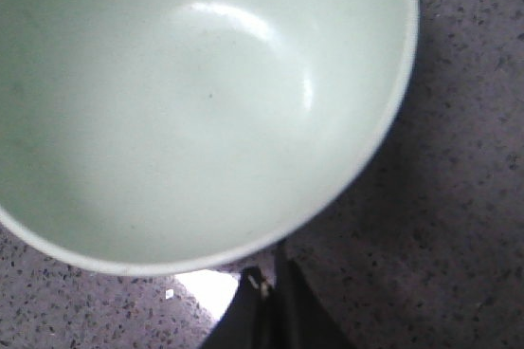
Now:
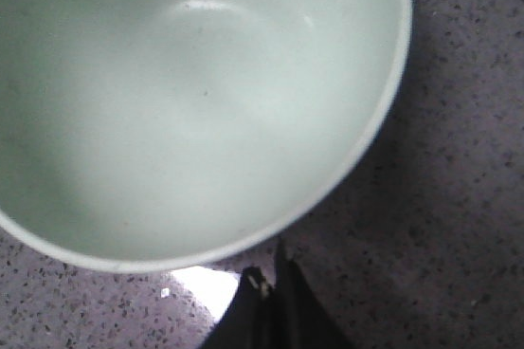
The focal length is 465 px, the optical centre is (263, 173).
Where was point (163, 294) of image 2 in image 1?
[167, 295]
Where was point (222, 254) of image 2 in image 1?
[229, 258]
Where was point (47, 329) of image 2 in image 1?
[52, 330]
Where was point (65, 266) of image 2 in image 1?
[69, 267]
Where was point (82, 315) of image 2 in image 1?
[87, 316]
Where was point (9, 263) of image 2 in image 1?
[13, 264]
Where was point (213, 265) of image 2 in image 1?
[220, 267]
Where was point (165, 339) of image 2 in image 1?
[169, 341]
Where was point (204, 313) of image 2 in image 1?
[208, 315]
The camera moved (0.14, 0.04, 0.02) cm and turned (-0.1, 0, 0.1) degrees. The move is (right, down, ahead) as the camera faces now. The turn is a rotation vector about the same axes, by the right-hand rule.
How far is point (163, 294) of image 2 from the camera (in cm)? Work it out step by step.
In image 1: (167, 295)
Lens distortion: small
With the camera's turn undone = (167, 295) rotated by (0.1, 0, -0.1) degrees = (167, 294)
Shift in x = 167 - 163 = 4 px, too small to triangulate
Estimated depth ≈ 16.7 cm
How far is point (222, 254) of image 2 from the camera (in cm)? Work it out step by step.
In image 1: (229, 258)
Lens distortion: small
With the camera's turn undone = (229, 258) rotated by (0.1, 0, -0.1) degrees = (229, 257)
Shift in x = 229 - 222 = 7 px, too small to triangulate
Estimated depth ≈ 10.9 cm
